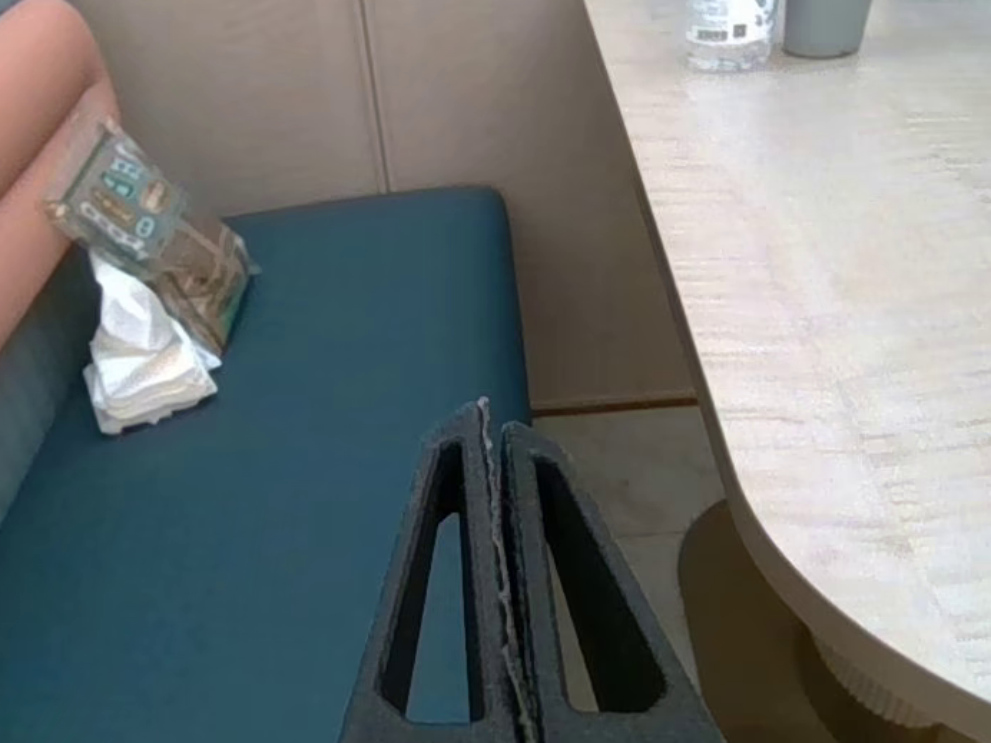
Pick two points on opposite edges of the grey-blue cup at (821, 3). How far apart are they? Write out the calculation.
Physical size ≈ 6.5 cm
Endpoints: (784, 1), (870, 6)
Apparent size = √((870 - 784)² + (6 - 1)²) = 86 px
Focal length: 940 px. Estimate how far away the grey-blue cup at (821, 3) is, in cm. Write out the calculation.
Depth = focal length · physical size / apparent size = 940 · 6.5 / 86 = 71.0 cm
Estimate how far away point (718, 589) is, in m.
1.268
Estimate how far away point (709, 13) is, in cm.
73.6
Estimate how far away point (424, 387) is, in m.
0.998
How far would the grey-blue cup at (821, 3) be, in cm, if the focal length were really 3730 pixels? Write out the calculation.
Depth = focal length · physical size / apparent size = 3730 · 6.5 / 86 = 281.9 cm
